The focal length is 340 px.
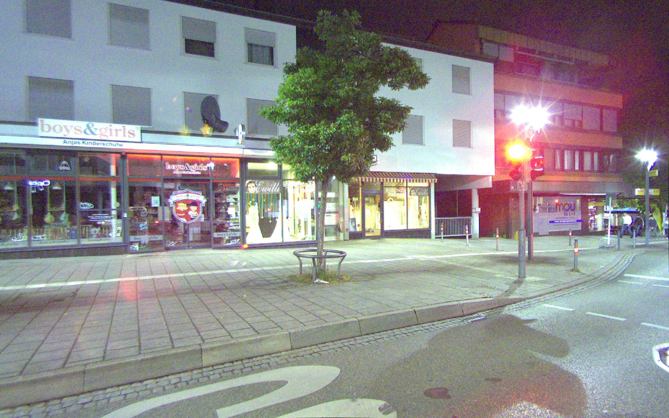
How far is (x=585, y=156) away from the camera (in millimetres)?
25784

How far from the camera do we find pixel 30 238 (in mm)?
9426

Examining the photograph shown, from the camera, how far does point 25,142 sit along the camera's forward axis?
923 centimetres

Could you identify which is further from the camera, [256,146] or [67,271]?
[256,146]

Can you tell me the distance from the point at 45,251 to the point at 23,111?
5.71m

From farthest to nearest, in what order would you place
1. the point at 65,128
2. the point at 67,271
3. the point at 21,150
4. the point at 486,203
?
the point at 486,203 → the point at 21,150 → the point at 65,128 → the point at 67,271

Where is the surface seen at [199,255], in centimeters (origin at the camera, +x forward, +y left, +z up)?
(981, 395, -120)

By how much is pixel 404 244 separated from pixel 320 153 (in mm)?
8573

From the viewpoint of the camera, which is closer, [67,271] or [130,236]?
[67,271]

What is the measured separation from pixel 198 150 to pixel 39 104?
640 centimetres

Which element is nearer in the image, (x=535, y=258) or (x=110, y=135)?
(x=110, y=135)

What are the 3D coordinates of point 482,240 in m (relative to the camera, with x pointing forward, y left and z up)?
(17.30, -7.34, -1.42)

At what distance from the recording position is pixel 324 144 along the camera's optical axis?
21.3 feet

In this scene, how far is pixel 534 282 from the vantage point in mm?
7615

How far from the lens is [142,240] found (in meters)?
11.2

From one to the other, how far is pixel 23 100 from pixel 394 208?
16749 mm

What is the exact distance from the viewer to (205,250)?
34.7ft

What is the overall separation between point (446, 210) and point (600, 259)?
545 inches

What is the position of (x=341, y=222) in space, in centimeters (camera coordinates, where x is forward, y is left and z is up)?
(1692, -25, -53)

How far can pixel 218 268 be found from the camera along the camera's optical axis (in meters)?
8.13

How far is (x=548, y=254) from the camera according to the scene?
1260 cm

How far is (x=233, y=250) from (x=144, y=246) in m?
2.75

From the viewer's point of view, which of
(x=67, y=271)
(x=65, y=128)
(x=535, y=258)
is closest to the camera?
(x=67, y=271)
